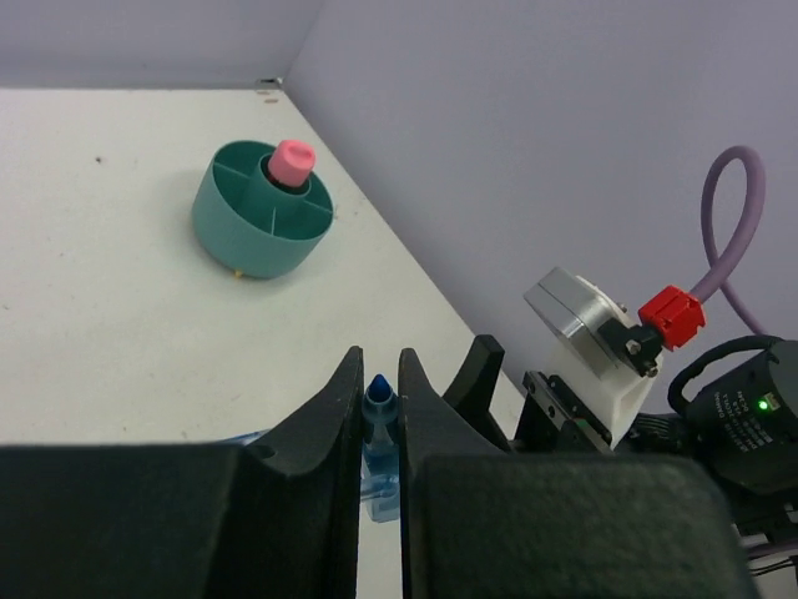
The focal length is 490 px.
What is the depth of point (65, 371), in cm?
41.4
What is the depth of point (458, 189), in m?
0.77
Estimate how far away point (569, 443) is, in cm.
22.7
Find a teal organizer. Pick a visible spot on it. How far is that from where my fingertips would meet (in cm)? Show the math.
Where the fingertips would meet: pixel (379, 383), depth: about 14.8 cm
Teal organizer: pixel (258, 227), depth: about 54.9 cm
Forward = object depth - fingertip depth = 54.9 - 14.8 = 40.1 cm
Right of the fingertips: about -15.9 cm
Down from the fingertips: about -11.0 cm
Straight-line distance = sqrt(forward^2 + right^2 + down^2) = sqrt(40.1^2 + (-15.9)^2 + (-11.0)^2) = 44.5 cm
